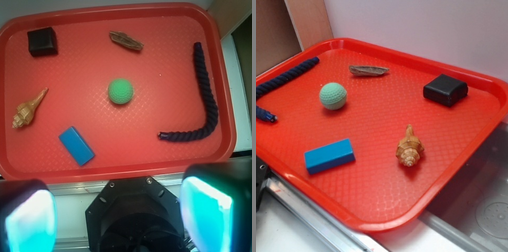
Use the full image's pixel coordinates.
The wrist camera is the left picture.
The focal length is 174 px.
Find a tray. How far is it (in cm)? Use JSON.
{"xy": [118, 170], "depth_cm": 27.7}
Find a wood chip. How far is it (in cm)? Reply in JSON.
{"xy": [125, 41], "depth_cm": 30.0}
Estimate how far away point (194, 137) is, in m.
0.29
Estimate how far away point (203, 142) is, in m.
0.29
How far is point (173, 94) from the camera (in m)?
0.30
